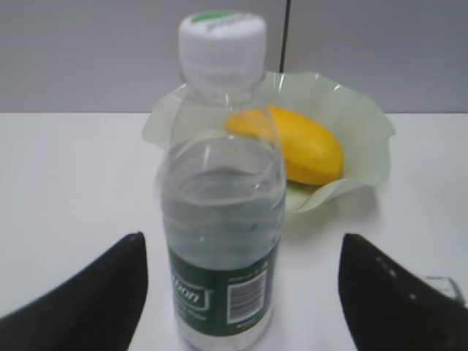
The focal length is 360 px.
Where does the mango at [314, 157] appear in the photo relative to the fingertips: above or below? The mango at [314, 157] appears above the fingertips in the photo.
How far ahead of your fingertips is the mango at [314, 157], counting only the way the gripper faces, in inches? That'd be 6.7 inches.
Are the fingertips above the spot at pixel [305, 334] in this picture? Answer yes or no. Yes.
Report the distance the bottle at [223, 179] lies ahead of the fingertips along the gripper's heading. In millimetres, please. Roughly 28 millimetres ahead of the tips.
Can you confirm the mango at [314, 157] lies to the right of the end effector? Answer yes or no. yes
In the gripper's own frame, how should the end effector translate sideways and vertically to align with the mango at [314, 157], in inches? It's 2.4 inches right and 0.9 inches down in the gripper's frame.
